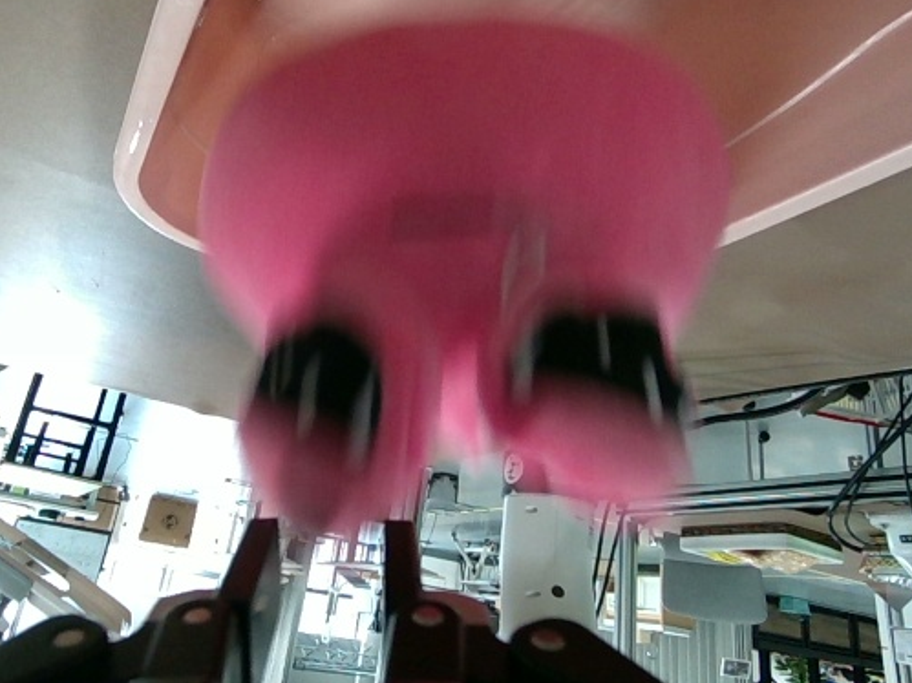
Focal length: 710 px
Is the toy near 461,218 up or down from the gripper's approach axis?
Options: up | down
up
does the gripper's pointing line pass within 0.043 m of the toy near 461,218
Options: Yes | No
No
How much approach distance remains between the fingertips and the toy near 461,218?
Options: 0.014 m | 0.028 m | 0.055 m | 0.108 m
0.055 m
